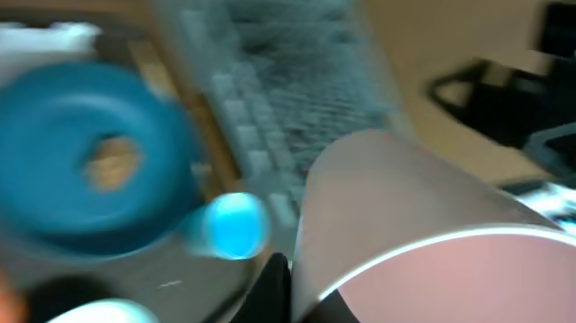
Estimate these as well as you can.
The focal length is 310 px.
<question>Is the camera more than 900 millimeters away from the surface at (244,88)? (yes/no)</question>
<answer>no</answer>
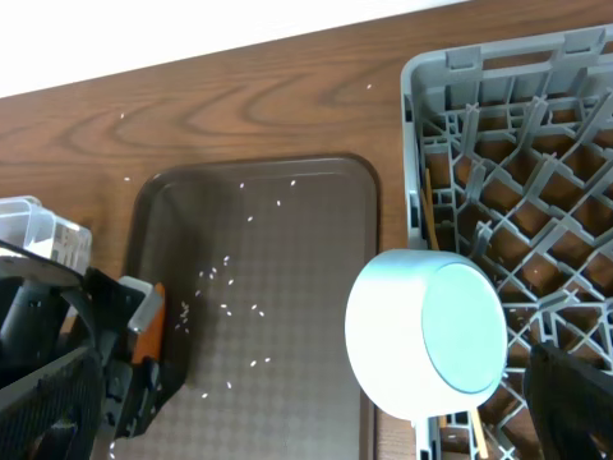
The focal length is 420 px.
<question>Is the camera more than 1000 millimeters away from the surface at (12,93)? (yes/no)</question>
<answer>no</answer>
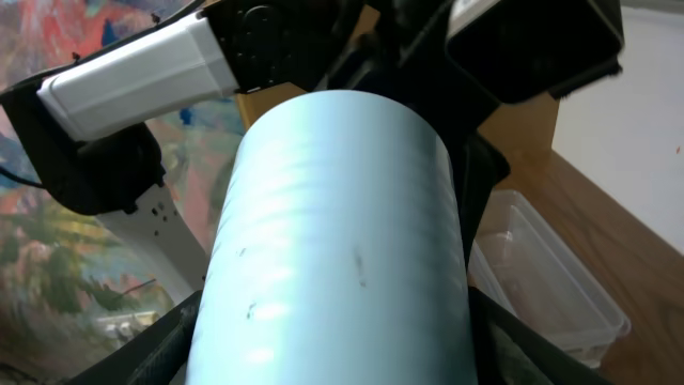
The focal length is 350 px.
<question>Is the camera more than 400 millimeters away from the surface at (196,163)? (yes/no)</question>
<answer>yes</answer>
